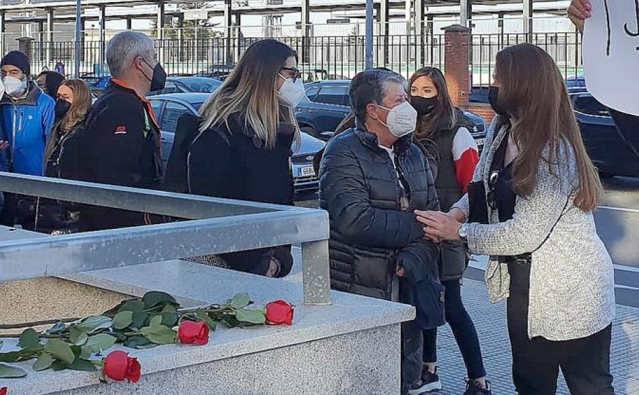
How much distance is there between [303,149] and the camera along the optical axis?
537 inches

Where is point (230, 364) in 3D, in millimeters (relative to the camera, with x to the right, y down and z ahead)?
(-233, 433, 2816)

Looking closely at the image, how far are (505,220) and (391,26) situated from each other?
61.5 m

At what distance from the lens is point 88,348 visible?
2.59m

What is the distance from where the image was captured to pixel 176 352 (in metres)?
2.70

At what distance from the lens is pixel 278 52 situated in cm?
436

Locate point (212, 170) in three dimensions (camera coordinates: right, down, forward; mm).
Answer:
(-427, -108, 4270)

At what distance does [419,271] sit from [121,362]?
1803 mm

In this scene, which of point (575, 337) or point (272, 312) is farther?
point (575, 337)

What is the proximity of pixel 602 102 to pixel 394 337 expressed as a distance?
3.07 ft

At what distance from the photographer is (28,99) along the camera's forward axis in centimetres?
736

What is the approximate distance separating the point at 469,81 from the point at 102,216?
2352cm

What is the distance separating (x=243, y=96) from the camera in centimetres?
431

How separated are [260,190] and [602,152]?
12409 millimetres

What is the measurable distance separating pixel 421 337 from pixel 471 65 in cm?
2463

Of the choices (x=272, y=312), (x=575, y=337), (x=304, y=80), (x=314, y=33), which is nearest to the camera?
(x=272, y=312)

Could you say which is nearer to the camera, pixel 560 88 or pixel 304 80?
pixel 560 88

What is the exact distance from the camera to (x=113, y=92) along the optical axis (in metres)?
4.91

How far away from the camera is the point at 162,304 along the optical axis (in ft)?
9.80

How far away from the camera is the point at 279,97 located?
445 cm

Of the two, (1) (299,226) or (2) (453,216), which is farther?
(2) (453,216)

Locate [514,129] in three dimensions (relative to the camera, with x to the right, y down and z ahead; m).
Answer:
(0.69, -0.24, 3.86)

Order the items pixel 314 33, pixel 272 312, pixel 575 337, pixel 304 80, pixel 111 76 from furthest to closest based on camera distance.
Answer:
pixel 314 33
pixel 304 80
pixel 111 76
pixel 575 337
pixel 272 312
